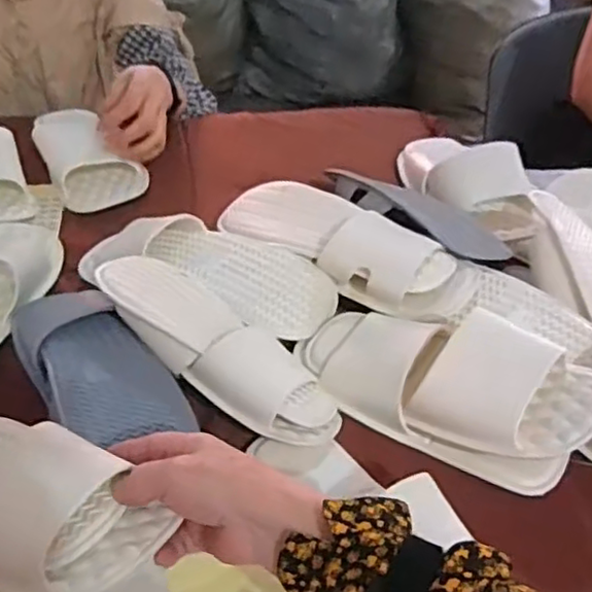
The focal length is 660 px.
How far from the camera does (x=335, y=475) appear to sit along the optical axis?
51.2cm

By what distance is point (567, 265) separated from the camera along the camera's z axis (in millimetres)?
660

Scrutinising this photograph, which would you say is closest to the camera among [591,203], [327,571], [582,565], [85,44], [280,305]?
[327,571]

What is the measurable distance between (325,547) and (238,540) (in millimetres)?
56

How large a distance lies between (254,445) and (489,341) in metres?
0.201

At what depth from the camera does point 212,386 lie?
53.0cm

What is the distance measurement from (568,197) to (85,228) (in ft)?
2.183

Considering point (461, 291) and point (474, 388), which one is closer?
point (474, 388)

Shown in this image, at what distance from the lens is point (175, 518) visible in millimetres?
363

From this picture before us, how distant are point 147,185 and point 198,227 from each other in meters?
0.194

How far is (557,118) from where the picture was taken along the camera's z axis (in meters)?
1.614

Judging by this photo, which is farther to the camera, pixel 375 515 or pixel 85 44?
pixel 85 44

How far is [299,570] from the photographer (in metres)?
0.327

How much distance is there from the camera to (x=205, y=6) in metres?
2.773

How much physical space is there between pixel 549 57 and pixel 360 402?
1306mm

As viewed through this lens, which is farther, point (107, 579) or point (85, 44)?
point (85, 44)

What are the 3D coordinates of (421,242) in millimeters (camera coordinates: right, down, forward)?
(121, -45, 677)

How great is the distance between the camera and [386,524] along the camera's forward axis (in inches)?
13.07

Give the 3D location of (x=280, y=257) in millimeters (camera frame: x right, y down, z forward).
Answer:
(-16, -31, 694)

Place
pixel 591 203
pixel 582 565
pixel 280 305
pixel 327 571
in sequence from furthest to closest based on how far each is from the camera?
pixel 591 203 → pixel 280 305 → pixel 582 565 → pixel 327 571

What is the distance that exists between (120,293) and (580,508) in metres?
0.422

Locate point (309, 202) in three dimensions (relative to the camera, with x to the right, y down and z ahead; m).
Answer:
(0.014, -0.096, 0.786)

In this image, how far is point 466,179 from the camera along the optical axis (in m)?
0.842
